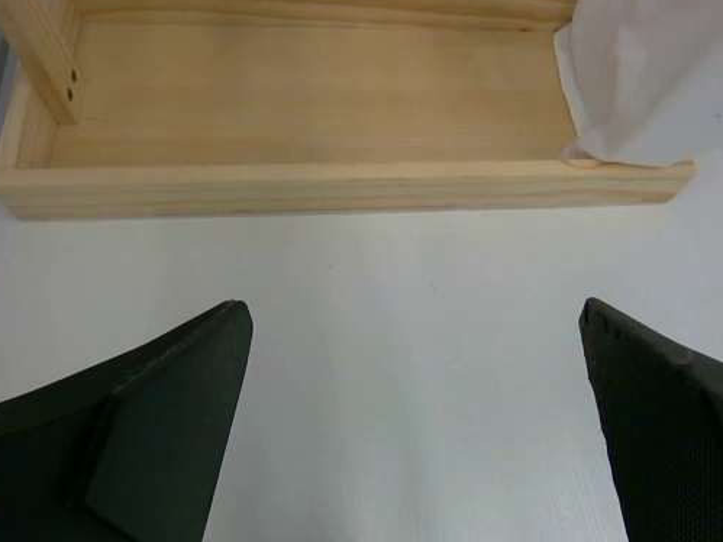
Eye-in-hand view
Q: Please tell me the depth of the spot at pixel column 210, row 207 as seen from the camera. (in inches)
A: Roughly 18.5 in.
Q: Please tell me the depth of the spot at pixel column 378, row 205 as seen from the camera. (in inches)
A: Roughly 19.0 in.
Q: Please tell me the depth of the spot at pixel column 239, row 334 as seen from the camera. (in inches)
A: Roughly 5.8 in.
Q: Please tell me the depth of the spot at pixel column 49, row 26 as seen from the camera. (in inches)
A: Roughly 17.8 in.
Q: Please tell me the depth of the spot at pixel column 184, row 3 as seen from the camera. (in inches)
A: Roughly 21.6 in.
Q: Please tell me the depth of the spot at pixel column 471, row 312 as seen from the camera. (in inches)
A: Roughly 18.0 in.
